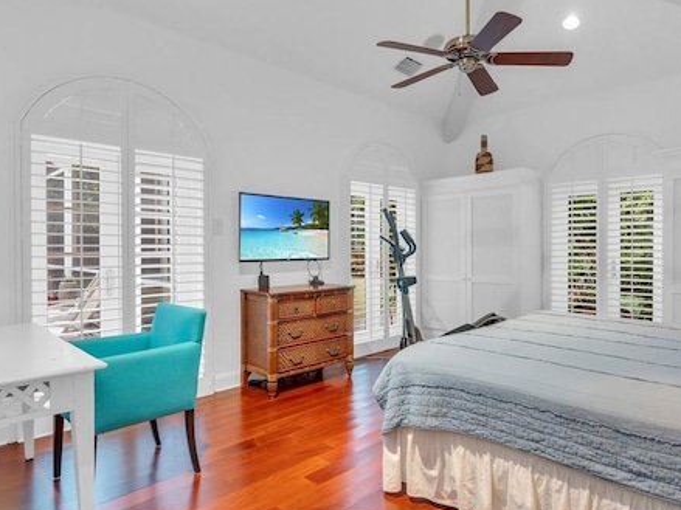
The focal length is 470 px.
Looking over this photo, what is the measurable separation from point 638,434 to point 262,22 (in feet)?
12.4

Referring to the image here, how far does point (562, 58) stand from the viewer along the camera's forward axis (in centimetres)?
240

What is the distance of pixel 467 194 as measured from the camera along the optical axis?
5253 millimetres

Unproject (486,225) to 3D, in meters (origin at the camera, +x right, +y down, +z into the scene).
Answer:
(1.62, -0.33, 5.10)

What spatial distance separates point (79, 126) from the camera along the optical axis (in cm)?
335

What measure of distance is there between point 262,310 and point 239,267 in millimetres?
479

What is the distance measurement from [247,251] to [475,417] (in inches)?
105

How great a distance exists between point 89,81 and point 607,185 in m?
4.59

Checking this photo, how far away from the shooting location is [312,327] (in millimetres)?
4134

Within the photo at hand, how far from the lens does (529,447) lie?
71.6 inches

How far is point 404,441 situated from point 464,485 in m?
0.36

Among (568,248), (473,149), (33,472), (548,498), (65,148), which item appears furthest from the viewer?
(473,149)

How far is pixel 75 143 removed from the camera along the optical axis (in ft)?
10.9

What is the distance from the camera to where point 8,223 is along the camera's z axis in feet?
10.2

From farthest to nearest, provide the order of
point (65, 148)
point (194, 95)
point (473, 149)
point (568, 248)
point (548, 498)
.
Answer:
1. point (473, 149)
2. point (568, 248)
3. point (194, 95)
4. point (65, 148)
5. point (548, 498)

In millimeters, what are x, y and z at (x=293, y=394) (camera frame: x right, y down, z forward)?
(-366, 1139, 3903)

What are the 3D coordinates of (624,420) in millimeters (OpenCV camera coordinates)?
(999, 583, 1584)

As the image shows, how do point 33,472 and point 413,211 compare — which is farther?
point 413,211

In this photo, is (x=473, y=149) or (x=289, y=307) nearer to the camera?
(x=289, y=307)

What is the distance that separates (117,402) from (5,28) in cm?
247

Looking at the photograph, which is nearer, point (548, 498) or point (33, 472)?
point (548, 498)

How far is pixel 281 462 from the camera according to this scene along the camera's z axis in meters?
2.72

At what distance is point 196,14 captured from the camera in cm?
367
